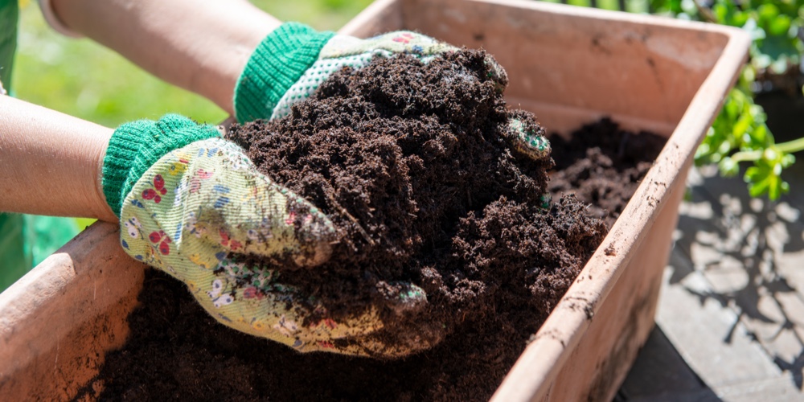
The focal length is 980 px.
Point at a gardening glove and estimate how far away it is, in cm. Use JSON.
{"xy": [226, 226], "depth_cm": 57.1}
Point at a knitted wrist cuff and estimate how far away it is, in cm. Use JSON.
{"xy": [145, 151], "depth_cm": 60.2}
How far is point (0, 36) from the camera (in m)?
0.76
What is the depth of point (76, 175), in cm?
61.9
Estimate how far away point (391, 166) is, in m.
0.60
